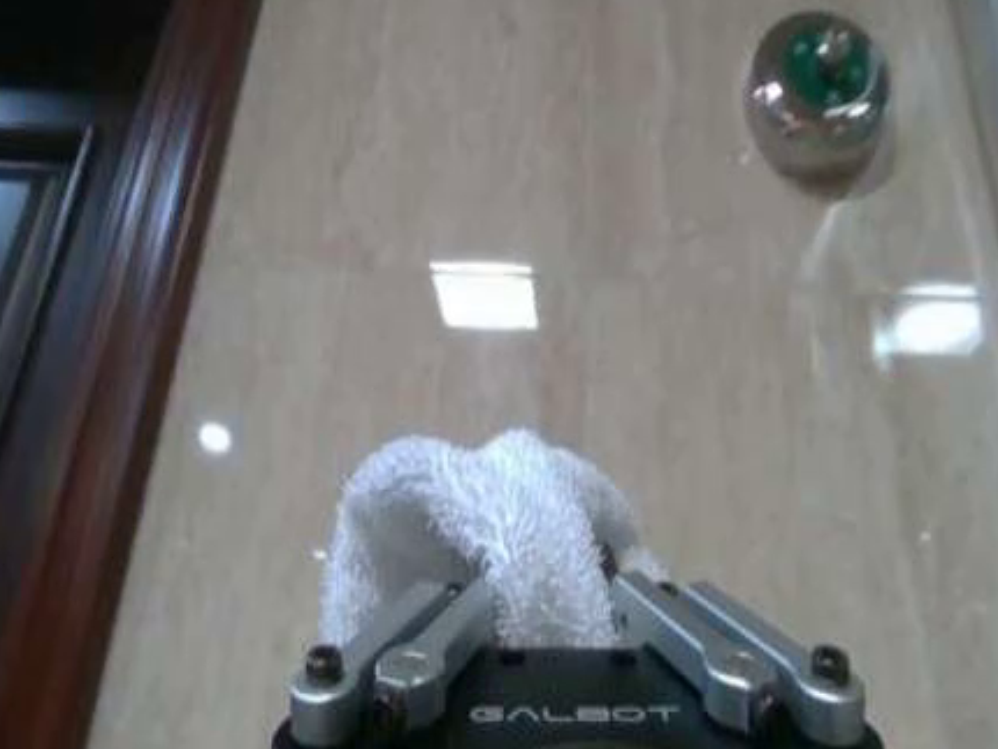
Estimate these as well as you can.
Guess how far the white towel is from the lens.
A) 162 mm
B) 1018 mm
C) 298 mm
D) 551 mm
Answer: A) 162 mm
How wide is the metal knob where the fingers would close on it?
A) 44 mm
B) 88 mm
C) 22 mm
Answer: B) 88 mm
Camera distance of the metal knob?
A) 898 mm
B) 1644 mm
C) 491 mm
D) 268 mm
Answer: C) 491 mm
